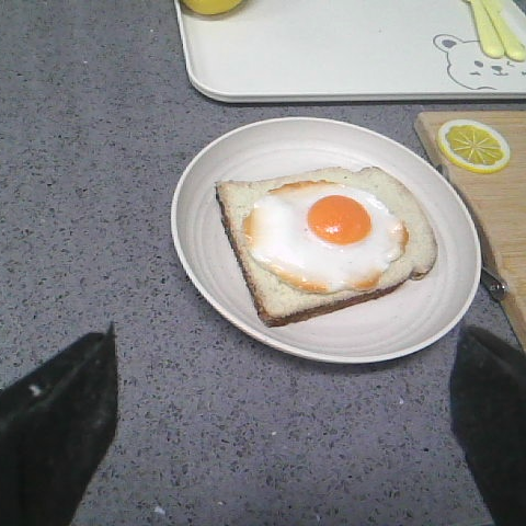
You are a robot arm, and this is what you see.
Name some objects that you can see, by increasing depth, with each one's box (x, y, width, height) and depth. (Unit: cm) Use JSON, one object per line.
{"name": "bread slice", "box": [216, 167, 221, 160], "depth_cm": 30.8}
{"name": "white plate", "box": [171, 117, 310, 246], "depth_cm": 33.2}
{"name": "fried egg", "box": [243, 181, 165, 113], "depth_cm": 33.3}
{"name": "lemon slice", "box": [437, 119, 74, 54], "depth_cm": 42.7}

